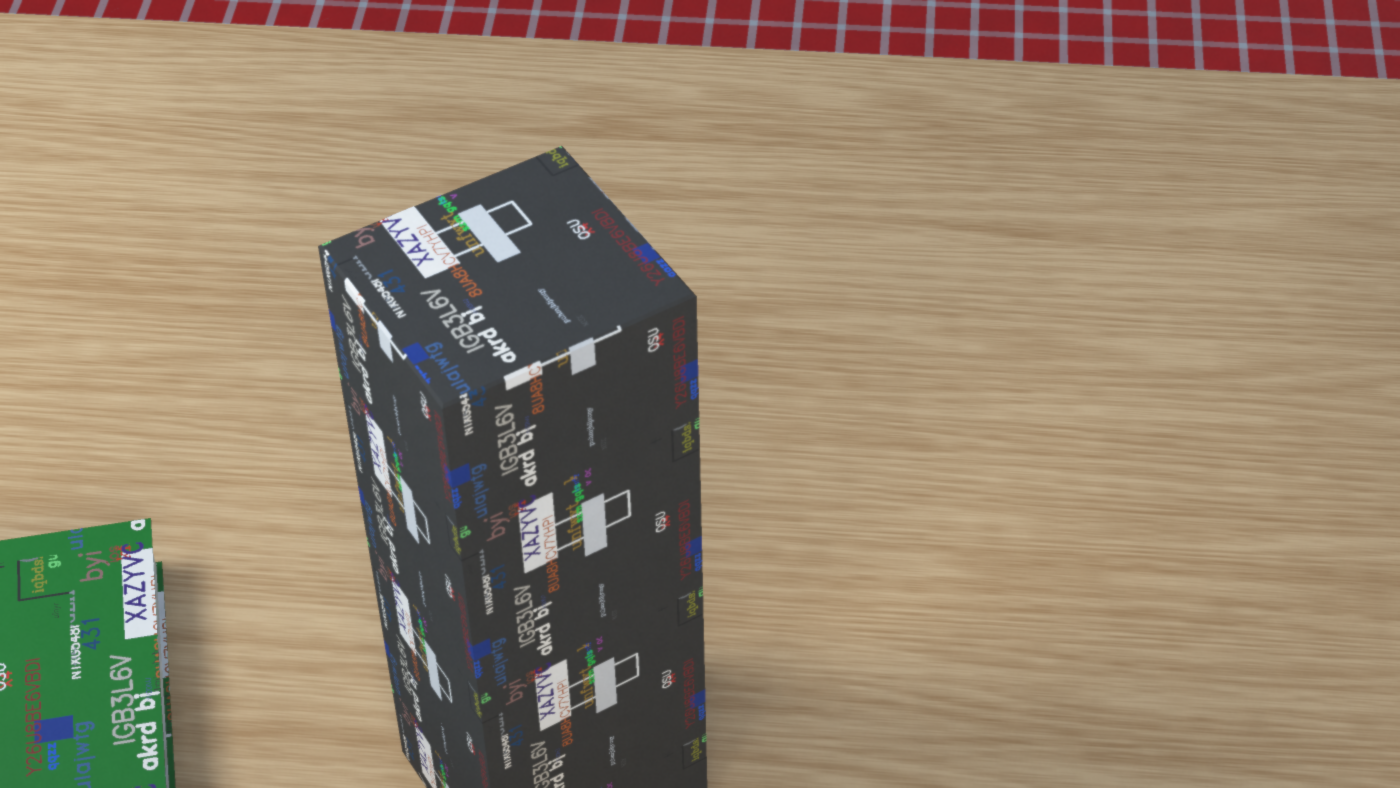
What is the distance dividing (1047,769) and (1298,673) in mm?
93

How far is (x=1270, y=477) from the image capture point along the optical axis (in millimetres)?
906

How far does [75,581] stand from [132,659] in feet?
0.132

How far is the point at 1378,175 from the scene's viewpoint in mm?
1014

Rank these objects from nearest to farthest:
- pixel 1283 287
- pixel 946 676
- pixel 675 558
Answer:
pixel 675 558 < pixel 946 676 < pixel 1283 287

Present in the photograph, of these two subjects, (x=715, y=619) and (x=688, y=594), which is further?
(x=715, y=619)

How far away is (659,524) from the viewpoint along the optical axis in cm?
70.6

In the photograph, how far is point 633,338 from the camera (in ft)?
2.133

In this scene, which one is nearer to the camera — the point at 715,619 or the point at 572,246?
the point at 572,246

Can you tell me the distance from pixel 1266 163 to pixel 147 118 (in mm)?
450

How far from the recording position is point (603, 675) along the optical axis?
0.738 meters

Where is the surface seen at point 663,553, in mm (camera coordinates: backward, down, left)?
(-716, 44, 10)

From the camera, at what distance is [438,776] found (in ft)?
2.615

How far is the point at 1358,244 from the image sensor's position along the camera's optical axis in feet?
3.237

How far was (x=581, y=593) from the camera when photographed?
0.707 metres

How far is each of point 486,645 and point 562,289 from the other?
0.350 ft

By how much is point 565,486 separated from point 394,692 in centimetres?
16.0

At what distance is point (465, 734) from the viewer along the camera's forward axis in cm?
74.3

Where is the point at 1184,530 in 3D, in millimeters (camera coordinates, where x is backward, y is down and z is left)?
(-889, 47, -167)

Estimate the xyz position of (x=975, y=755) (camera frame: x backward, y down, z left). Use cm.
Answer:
(-82.6, 11.6, -8.8)

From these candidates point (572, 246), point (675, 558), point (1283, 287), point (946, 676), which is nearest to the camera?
point (572, 246)

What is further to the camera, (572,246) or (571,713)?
(571,713)

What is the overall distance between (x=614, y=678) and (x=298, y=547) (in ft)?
0.620
